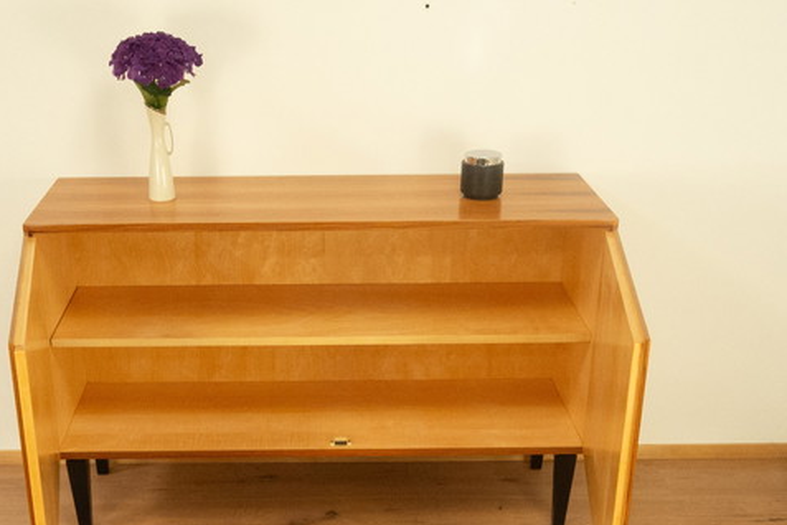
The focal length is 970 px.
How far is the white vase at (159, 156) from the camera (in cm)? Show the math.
Endpoints: (159, 111), (161, 202)
Real span ~ 19.0 cm
Span in the image = sqrt((161 - 159)**2 + (202 - 111)**2) = 91 px
Distance from the camera = focal length * real span / span in the image = 970 * 19.0 / 91 = 202.5 cm
